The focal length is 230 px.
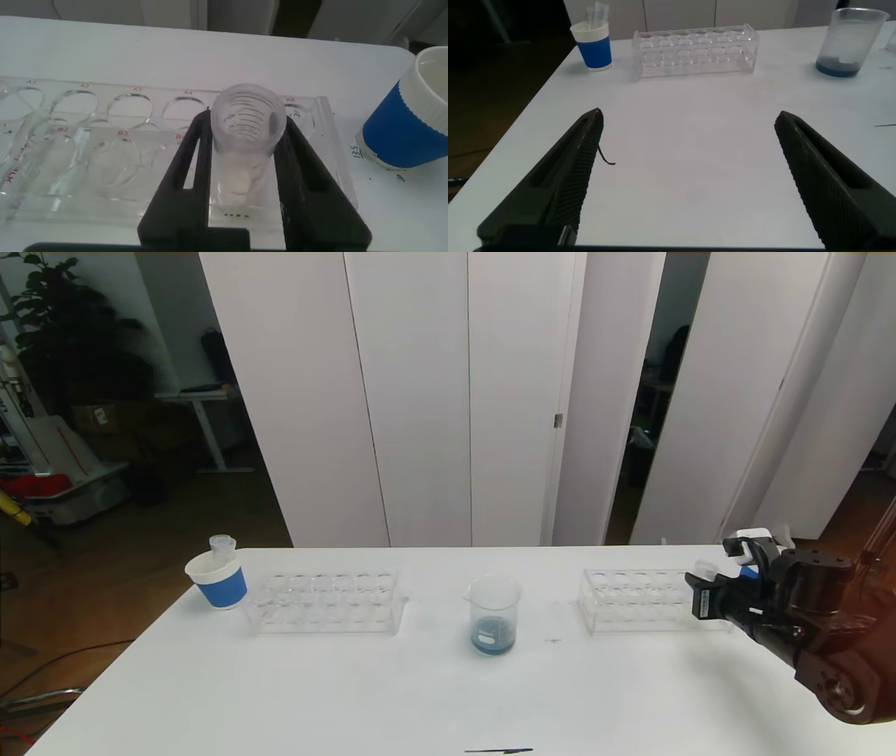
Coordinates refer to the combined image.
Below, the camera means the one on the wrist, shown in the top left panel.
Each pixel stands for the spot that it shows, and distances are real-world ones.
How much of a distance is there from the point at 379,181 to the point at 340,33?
1.254 metres

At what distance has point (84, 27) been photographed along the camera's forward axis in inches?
11.33

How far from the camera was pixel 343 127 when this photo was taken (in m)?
0.237

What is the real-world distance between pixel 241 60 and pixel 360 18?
3.871 feet

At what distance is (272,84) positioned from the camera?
26.2 centimetres

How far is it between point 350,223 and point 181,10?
843mm

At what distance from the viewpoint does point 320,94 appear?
26.1cm

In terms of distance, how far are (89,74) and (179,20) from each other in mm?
642

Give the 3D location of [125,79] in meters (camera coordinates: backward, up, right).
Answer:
(-0.246, 0.053, -0.106)

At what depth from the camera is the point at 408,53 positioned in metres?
0.319

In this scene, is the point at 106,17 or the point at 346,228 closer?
the point at 346,228

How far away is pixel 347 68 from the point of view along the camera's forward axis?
28.8 cm

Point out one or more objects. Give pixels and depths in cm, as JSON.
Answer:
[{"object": "blue-and-white paper cup", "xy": [414, 114], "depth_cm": 16.7}]

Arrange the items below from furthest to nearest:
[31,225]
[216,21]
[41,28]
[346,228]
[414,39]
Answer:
[414,39] → [216,21] → [41,28] → [31,225] → [346,228]

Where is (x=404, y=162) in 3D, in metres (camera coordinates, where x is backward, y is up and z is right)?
(-0.198, -0.030, 0.161)

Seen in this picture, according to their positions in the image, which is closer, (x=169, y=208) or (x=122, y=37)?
(x=169, y=208)

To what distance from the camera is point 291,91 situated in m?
0.259

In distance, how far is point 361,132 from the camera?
233mm
